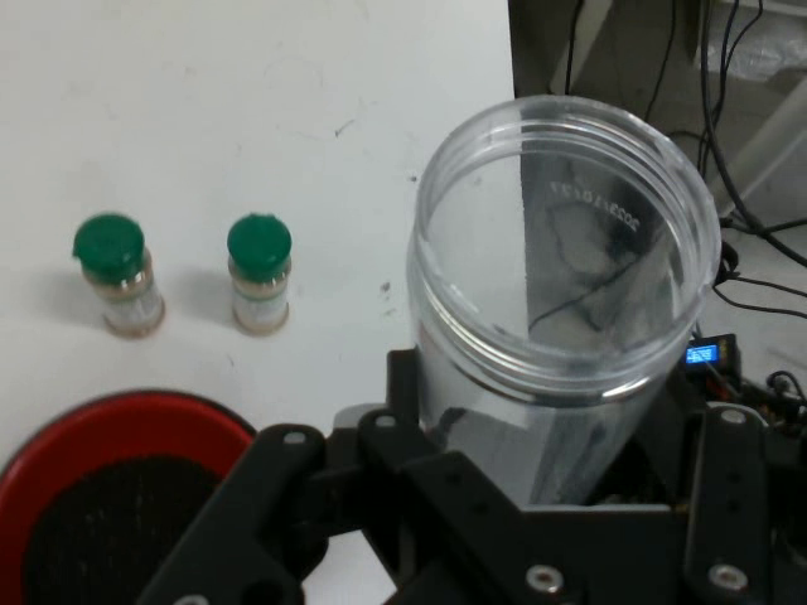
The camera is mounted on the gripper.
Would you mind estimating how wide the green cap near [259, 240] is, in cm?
3.4 centimetres

